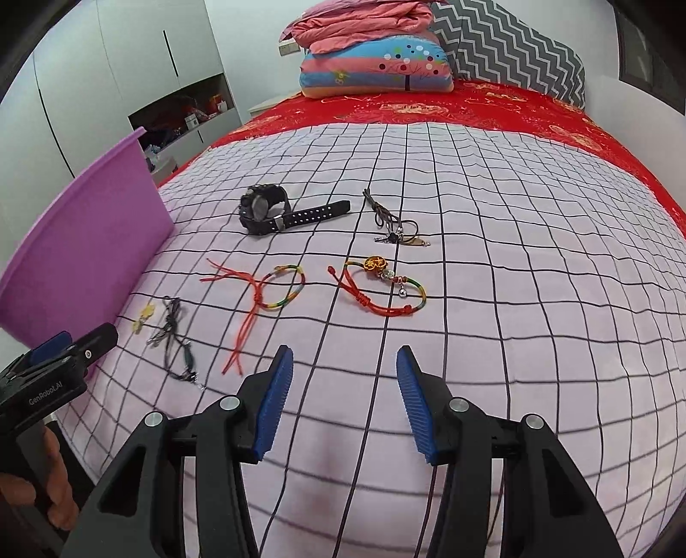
The photo places the gold bead at (375,264) at a depth of 235 millimeters.
Between the checked pink sheet at (492,240) and the surface at (288,189), the one closer to the camera is the checked pink sheet at (492,240).
The surface at (190,222) is at a depth of 365 millimeters.
